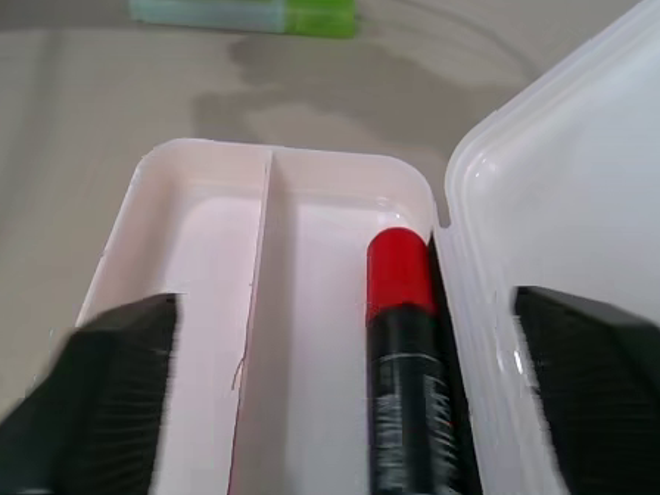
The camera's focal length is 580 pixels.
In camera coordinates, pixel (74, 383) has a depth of 2.6 in.
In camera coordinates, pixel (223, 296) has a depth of 6.7 in.
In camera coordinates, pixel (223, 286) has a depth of 6.8 in.
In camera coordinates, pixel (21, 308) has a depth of 6.6 in.
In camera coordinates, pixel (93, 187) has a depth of 8.2 in.
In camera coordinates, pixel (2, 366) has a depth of 6.0 in.
